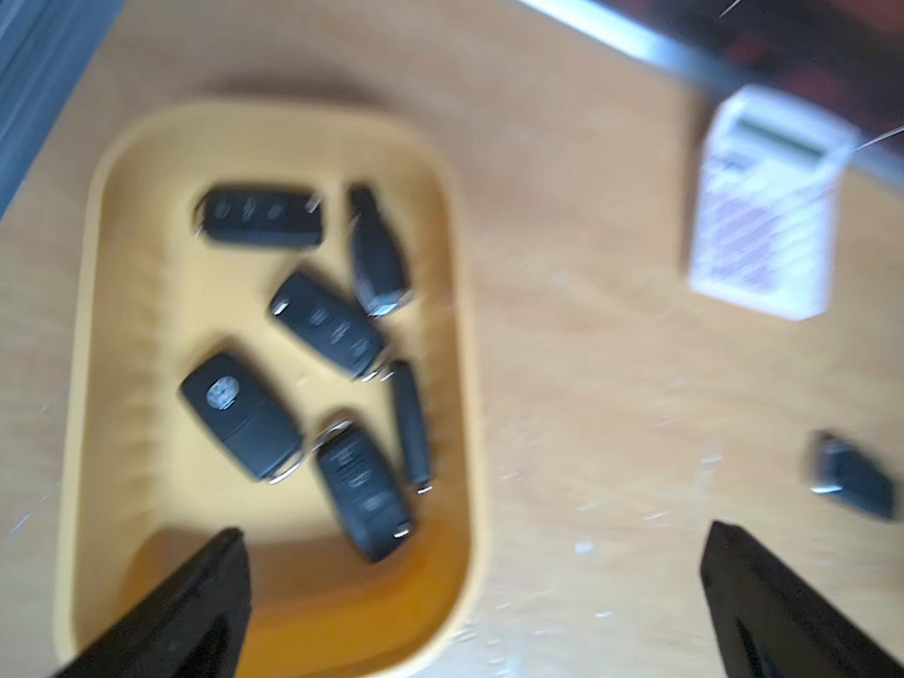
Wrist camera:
Prompt: Which direction in the camera image, right or left, would you advise sending the gripper so it ends up farther from the key at (250, 216)?
Response: Right

Prompt: Would a small pan to the right move the round silver logo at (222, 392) closer to the edge of the picture?
Response: Yes

Prompt: If I draw an arrow from the key at (250, 216) to the gripper, does it point left or right?
Response: Right

Prompt: Seen from the wrist camera, if the arm fetches the round silver logo and brings it back to the gripper's starting point, is the trip out a move to the left?
Response: Yes

